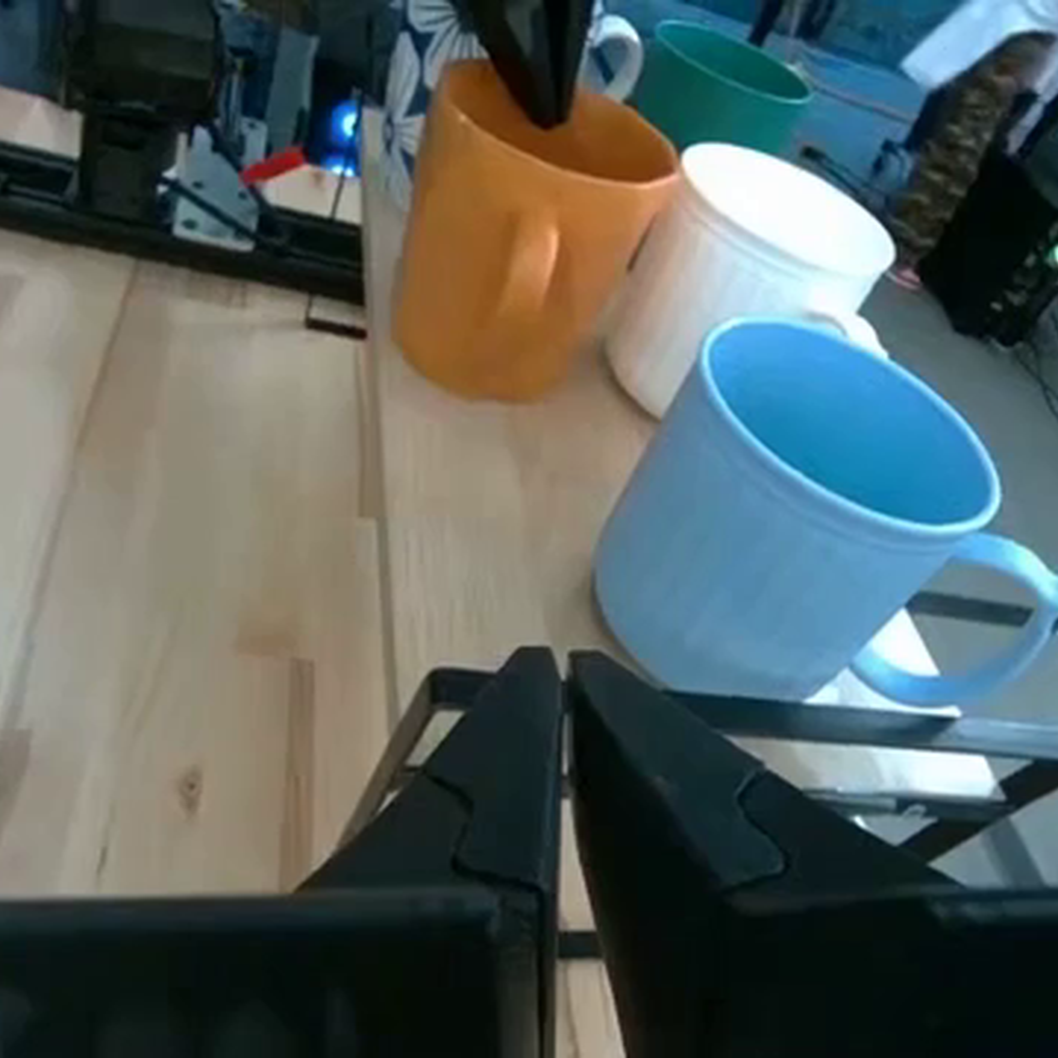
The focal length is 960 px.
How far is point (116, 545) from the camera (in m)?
0.442
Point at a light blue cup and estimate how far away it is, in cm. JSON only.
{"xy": [812, 489], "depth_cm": 22.1}
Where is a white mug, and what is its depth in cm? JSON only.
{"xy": [768, 248], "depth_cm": 32.2}
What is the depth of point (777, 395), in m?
0.283
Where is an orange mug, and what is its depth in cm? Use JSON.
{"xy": [539, 201], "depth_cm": 29.3}
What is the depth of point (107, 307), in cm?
56.1
